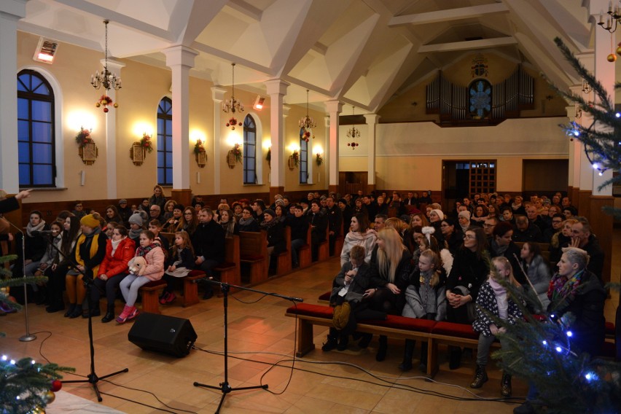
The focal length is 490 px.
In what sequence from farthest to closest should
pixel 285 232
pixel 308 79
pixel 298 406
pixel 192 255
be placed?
pixel 308 79 → pixel 285 232 → pixel 192 255 → pixel 298 406

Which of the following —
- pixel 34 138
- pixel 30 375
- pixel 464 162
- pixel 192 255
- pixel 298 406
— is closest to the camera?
pixel 30 375

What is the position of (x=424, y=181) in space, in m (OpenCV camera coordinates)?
(5.13, -1.16, 22.00)

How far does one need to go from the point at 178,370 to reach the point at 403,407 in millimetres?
2177

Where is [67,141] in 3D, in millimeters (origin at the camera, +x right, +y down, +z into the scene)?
(-5628, -1510, 11328)

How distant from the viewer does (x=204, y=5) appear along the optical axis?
991 centimetres

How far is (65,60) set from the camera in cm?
1116

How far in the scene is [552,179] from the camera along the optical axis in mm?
20578

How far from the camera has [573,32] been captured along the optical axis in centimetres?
1001

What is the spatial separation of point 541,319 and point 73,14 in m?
11.5

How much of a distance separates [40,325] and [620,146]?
6.47 m

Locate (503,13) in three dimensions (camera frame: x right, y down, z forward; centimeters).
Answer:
(599, -601, 1520)

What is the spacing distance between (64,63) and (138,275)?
23.6ft

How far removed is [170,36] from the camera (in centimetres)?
1017

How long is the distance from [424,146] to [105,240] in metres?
17.4

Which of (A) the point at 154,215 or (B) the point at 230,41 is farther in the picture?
(B) the point at 230,41

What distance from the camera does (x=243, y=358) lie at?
16.6 ft

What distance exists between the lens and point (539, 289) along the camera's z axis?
4.90 m

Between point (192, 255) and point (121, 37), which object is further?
point (121, 37)

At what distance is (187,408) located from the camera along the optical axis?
3.96m

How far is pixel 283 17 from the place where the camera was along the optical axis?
12.5 meters

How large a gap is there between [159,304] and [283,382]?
10.5 feet

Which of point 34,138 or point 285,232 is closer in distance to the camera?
point 285,232
